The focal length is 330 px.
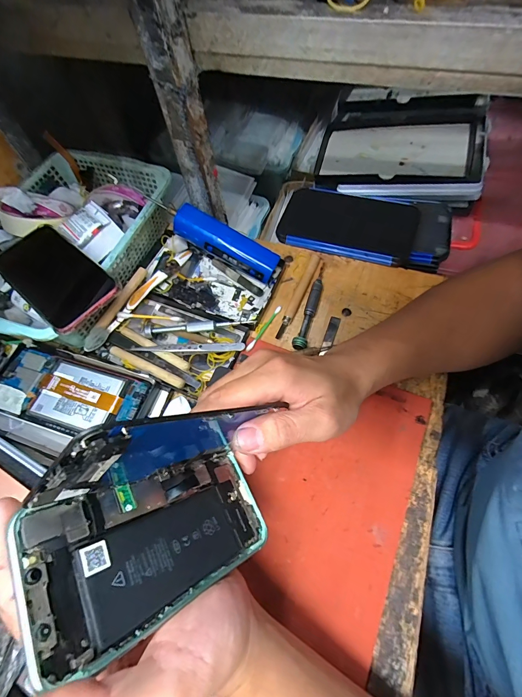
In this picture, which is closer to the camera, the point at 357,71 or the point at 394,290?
the point at 357,71

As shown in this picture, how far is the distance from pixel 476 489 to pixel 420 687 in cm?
22.1

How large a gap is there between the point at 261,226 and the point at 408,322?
1.275 feet

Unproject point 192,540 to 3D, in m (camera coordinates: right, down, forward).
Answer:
(-0.041, 0.116, 0.200)

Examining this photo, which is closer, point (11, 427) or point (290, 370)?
point (290, 370)

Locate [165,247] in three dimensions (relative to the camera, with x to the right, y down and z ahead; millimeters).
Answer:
(-129, -136, 444)

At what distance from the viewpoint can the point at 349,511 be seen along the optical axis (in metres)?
0.291

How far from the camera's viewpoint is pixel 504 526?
30.2cm

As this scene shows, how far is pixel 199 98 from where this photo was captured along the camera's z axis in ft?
0.997

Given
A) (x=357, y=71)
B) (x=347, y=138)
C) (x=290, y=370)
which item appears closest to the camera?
(x=290, y=370)

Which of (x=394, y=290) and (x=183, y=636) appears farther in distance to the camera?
(x=394, y=290)

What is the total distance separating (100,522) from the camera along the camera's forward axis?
17.1cm

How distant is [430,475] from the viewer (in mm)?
304

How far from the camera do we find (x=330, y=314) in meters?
0.390

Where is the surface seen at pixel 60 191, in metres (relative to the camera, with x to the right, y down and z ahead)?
(-0.275, -0.216, 0.452)

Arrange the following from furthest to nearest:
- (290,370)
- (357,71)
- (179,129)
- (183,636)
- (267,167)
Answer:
(267,167) → (179,129) → (357,71) → (290,370) → (183,636)

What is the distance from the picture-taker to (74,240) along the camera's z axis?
381mm

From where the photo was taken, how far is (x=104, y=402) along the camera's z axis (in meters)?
0.331

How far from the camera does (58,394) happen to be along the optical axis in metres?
0.337

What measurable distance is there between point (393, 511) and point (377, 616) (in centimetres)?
7.8

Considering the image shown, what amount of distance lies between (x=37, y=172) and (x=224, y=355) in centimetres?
35.6

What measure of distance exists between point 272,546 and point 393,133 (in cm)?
53.4

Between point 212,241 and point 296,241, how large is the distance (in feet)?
0.374
